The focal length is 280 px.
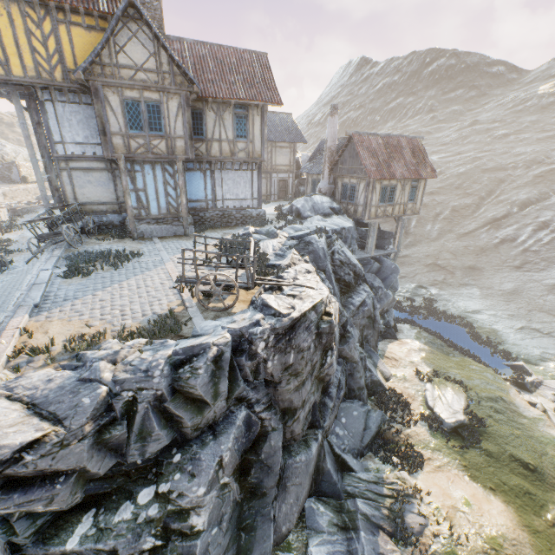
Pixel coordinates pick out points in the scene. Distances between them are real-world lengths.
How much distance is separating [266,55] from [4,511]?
851 inches

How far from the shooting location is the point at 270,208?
25344 millimetres

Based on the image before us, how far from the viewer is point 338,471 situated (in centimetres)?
1026

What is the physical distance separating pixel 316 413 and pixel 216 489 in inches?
159

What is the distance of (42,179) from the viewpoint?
14125mm

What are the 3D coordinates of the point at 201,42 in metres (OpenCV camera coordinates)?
(-4.23, -13.08, 15.47)

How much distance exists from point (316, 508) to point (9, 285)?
18.0 meters

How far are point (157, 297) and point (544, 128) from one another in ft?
272

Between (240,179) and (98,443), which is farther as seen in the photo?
(240,179)

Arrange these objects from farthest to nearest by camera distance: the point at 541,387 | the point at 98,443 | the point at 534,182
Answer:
the point at 534,182
the point at 541,387
the point at 98,443

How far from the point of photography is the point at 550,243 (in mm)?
31969

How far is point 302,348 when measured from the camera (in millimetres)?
7422

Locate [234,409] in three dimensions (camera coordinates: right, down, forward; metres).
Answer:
(-1.03, 3.17, 6.66)

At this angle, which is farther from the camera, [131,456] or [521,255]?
[521,255]

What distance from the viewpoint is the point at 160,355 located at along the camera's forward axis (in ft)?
19.1

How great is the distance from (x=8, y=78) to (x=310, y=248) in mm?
15173

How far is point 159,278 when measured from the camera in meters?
9.97

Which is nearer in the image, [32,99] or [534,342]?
[32,99]

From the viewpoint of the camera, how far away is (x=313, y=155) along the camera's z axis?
1078 inches

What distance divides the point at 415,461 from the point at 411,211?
18.4 meters

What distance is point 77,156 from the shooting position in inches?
563

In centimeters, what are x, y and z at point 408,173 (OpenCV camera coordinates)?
(996, -791, 2117)

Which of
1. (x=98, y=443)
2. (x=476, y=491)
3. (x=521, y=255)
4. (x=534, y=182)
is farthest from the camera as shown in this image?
(x=534, y=182)
